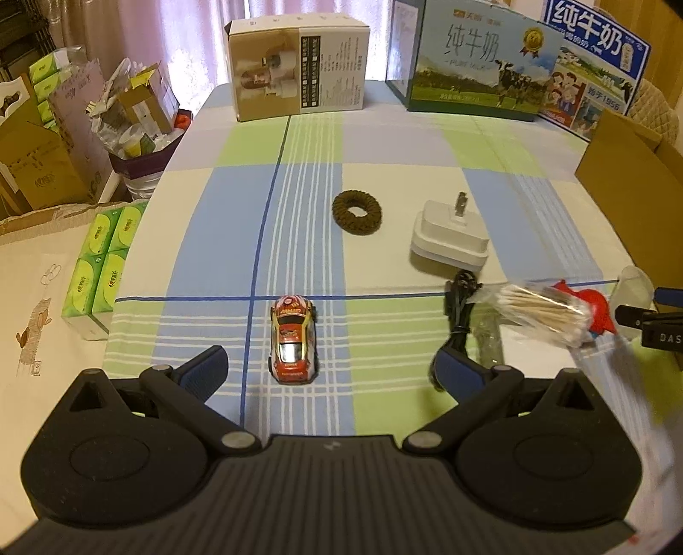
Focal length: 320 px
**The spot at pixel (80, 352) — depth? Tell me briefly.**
The range from the camera to the spot at pixel (80, 352) is 457 millimetres.

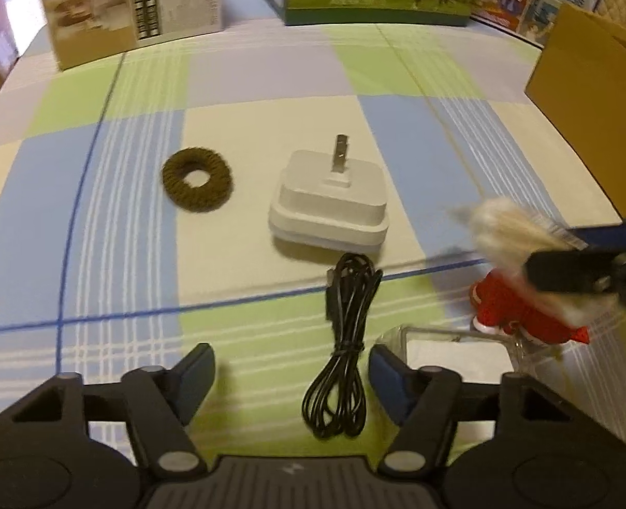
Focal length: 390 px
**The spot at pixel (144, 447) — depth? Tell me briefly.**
The range from the camera to the spot at pixel (144, 447) is 61 millimetres.

